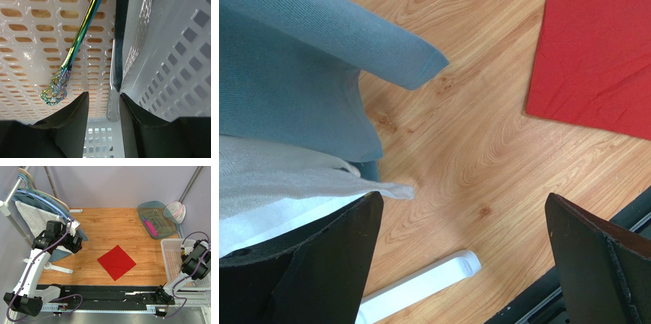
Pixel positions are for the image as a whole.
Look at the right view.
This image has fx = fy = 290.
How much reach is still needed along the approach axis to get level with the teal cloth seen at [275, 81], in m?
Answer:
0.047 m
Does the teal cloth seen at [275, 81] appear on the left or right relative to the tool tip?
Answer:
left
